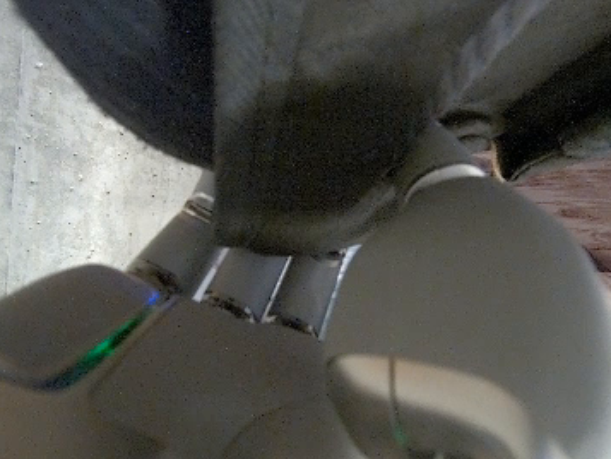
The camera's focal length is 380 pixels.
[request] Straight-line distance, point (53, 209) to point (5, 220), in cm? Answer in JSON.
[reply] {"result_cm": 4.4}
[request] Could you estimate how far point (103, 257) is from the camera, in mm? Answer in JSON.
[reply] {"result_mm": 457}
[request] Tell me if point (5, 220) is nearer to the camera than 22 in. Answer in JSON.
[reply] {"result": true}
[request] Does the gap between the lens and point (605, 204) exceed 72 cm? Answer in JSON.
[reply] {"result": false}
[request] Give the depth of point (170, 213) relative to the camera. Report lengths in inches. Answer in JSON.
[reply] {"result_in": 22.4}
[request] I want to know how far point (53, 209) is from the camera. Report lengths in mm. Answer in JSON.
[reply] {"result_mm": 393}
